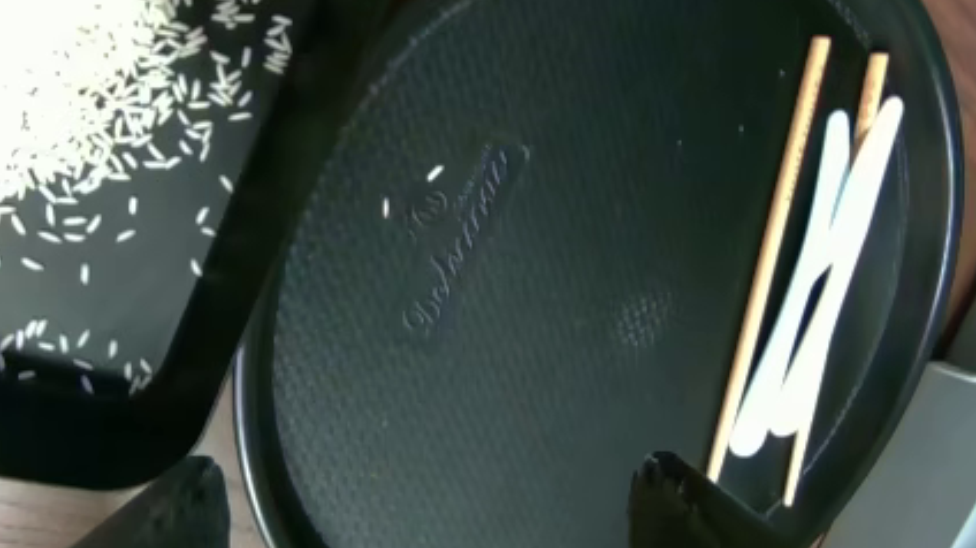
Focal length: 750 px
Can you confirm the chopstick located at 818,58 lies to the right of the end effector?
yes
In gripper-forward terms, how far away is the chopstick located at 818,58 from the tips? Answer in a sentence.
Ignoring sideways offset, the chopstick located at 818,58 is ahead of the fingertips along the gripper's pointing direction by 25.7 centimetres.
